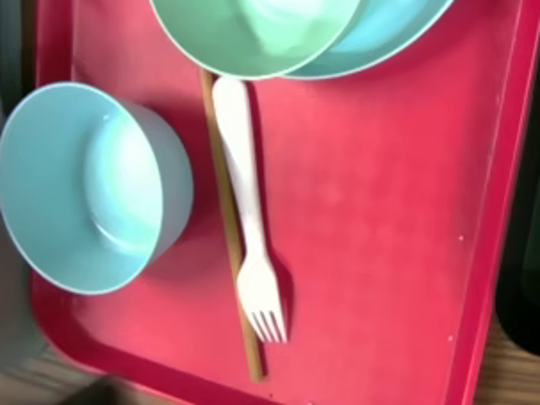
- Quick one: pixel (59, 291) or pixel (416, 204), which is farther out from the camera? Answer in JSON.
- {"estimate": "pixel (59, 291)"}
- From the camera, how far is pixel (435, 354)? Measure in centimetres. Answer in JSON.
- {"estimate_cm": 30.9}
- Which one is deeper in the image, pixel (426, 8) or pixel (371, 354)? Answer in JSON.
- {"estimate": "pixel (371, 354)"}
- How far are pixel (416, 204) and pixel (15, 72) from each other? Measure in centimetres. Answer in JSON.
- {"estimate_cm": 26.3}
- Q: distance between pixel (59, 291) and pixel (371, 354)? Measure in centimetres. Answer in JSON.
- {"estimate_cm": 22.4}
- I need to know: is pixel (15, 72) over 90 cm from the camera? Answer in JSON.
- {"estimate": false}
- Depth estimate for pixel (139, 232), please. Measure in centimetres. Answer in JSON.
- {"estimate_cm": 38.7}
